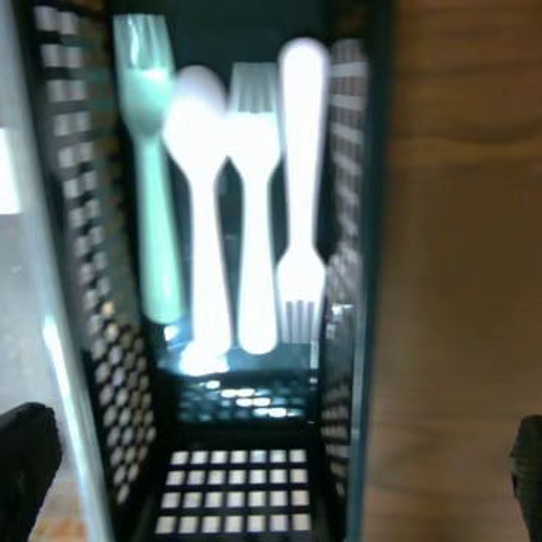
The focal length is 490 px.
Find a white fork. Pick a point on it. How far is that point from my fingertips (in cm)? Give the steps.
Where the fingertips would meet: at (280, 448), depth ≈ 9.5 cm
White fork: at (304, 57), depth ≈ 22.9 cm
Ahead = object depth - fingertip depth = 22.9 - 9.5 = 13.4 cm
Right of the fingertips ≈ 1.1 cm
Down from the fingertips ≈ -13.4 cm
Distance = sqrt(ahead^2 + right^2 + down^2) = sqrt(13.4^2 + 1.1^2 + (-13.4)^2) = 19.0 cm
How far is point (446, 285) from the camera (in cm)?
28.7
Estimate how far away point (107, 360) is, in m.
0.23
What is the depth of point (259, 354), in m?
0.29
